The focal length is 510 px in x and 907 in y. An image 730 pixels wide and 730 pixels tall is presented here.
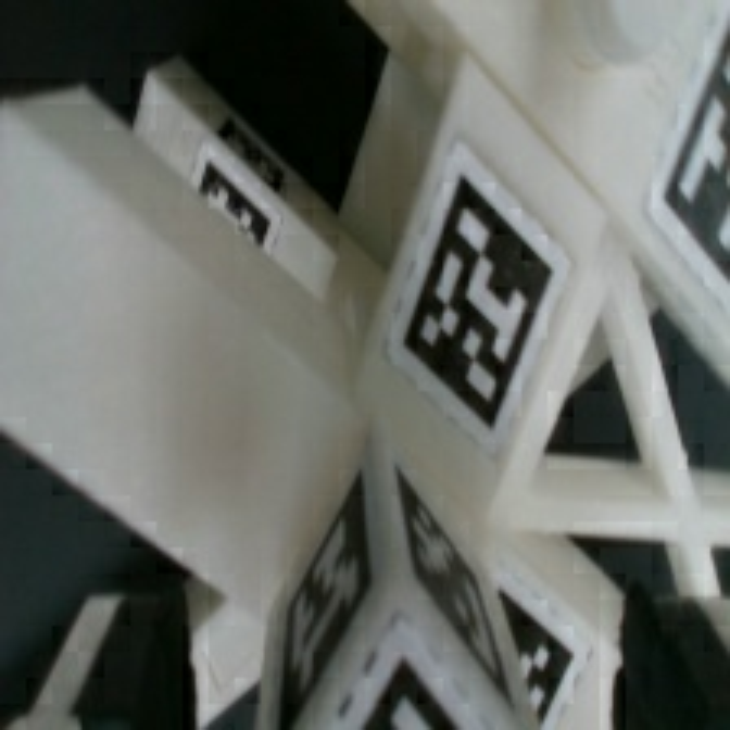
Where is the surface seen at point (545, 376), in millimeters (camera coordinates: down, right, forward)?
(2, 33, 98)

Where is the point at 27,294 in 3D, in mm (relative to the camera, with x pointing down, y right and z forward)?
(-6, -57, 86)

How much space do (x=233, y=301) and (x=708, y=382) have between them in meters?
0.195

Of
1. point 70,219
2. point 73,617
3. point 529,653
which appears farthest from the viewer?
point 73,617

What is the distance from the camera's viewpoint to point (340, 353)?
105 millimetres

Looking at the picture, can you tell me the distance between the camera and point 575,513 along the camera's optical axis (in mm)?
111

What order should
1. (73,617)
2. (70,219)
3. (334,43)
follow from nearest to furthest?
1. (70,219)
2. (334,43)
3. (73,617)

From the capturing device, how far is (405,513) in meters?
0.079

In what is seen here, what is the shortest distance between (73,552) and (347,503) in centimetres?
15.4

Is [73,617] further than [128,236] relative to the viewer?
Yes

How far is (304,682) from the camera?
0.239 feet

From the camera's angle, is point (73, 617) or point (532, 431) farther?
point (73, 617)

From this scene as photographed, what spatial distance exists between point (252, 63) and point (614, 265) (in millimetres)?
123

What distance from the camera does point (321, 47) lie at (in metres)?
0.175

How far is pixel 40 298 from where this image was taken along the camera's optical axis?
0.086 metres

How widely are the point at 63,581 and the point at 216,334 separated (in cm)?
14.9

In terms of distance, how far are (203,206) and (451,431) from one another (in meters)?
0.056

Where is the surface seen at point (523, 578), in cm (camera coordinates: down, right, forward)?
(2.5, 3.1, 10.5)

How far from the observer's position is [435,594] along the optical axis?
7.0 cm

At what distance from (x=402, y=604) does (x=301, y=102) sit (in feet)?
0.444

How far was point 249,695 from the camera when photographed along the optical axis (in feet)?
0.674

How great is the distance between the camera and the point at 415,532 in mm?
76

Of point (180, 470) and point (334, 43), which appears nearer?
point (180, 470)
